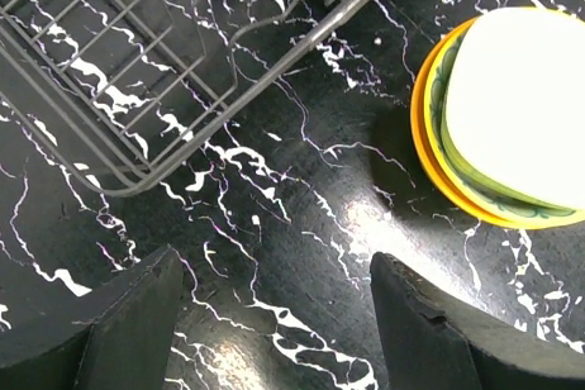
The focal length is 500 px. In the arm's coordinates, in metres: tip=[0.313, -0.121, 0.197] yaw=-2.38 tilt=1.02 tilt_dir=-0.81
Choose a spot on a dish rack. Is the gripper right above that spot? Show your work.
Dish rack: pixel (81, 1)
Going straight down, the gripper lands at: (280, 270)
Gap right in the image ≈ -0.145 m
Gap up in the image ≈ 0.191 m
Image right, in the arm's axes = (cos(yaw), sin(yaw)) = (cos(-2.38), sin(-2.38)) = (-0.724, -0.690)
Image up, in the arm's axes = (-sin(yaw), cos(yaw)) = (0.690, -0.724)
Move = gap right × image right + gap up × image up = -0.145 × (-0.724, -0.690) + 0.191 × (0.690, -0.724) = (0.237, -0.038) m
Target = tip + move = (0.313, -0.121) + (0.237, -0.038) = (0.550, -0.159) m
Distance to move = √(0.237² + (-0.038)²) = 0.240 m
Lined up (within 0.02 m)? 0.240 ≥ 0.02, so no
